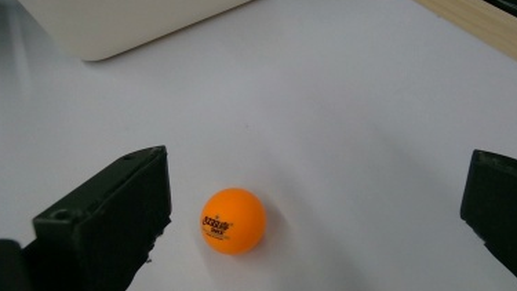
Question: Does the orange table tennis ball at x=233, y=211 fit in 3 inches of space side to side? Write 1 for yes and 0 for no.
Answer: 1

